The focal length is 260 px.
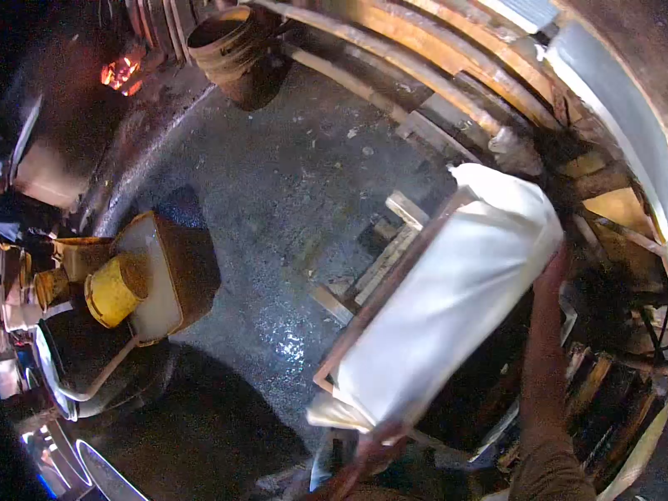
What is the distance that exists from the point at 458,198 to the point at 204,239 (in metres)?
1.174

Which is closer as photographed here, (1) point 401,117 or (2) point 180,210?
(1) point 401,117

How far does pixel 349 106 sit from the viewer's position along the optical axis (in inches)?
47.25

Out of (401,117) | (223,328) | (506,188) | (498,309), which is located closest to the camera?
(498,309)

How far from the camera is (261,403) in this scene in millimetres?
1140

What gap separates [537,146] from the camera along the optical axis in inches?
23.80

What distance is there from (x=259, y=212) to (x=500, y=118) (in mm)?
1252

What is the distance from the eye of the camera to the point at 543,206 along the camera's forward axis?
0.408m

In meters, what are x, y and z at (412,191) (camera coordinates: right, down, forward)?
(0.371, -0.281, 1.165)

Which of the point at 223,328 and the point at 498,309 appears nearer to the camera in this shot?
the point at 498,309

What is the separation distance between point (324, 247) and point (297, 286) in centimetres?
21.8

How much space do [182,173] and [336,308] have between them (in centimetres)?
119.5

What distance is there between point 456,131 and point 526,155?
1.032 feet

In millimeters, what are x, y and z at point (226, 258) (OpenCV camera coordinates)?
(-530, 40, 1188)

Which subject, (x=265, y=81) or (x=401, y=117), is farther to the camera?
(x=265, y=81)

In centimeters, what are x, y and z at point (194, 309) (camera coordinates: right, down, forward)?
(-74.4, 30.3, 118.9)

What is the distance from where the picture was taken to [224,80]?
1.253 metres

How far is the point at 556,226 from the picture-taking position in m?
0.397

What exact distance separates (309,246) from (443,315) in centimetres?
79.3

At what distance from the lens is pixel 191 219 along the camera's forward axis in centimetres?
123.4

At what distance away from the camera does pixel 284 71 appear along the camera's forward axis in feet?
3.933

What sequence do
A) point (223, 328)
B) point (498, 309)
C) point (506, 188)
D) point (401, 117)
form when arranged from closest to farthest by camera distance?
point (498, 309) → point (506, 188) → point (401, 117) → point (223, 328)

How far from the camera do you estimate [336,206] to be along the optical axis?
3.880ft
